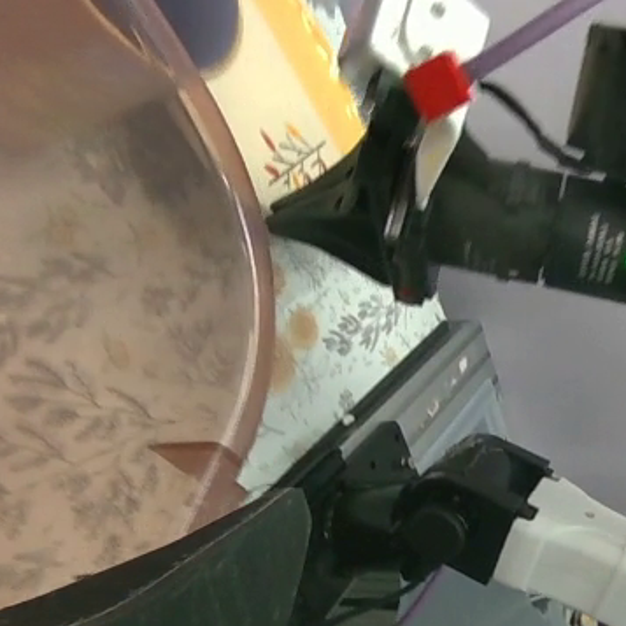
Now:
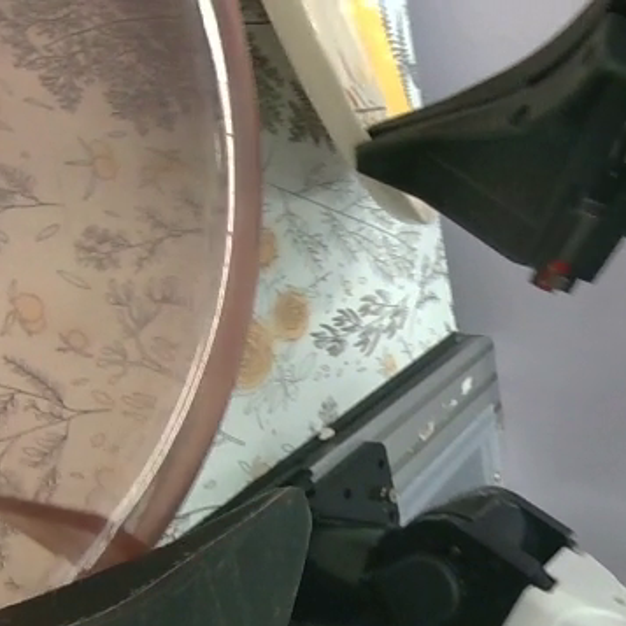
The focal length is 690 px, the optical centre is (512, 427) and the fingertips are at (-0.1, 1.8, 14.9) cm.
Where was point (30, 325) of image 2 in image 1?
[120, 363]
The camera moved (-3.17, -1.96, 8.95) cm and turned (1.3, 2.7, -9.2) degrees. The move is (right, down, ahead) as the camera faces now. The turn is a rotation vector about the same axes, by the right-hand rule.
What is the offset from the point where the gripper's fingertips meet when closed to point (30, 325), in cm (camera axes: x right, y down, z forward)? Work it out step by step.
Same point in image 1: (120, 363)
Lens distortion: small
Without the rotation = (120, 363) rotated by (-1.3, -2.7, 9.2) degrees = (92, 311)
Parallax in x = 92 − 30 = 62 px
Pixels from centre = 92 − 512 = -420 px
Depth = (focal length × move right − pixels from centre × move ahead) / parallax = (690 × (-3.17) − (-420) × 8.95) / 62 = (-2187.3 − (-3759)) / 62 = 1571.7 / 62 = 25.4 cm
Right of the camera ≈ -18.0 cm
Down from the camera ≈ -3.8 cm
Offset = (right, down, depth) − fingertips = (-18.0, -3.8, 25.4) − (-0.1, 1.8, 14.9) = (-17.9, -5.6, 10.5) cm
Between the fingers? no
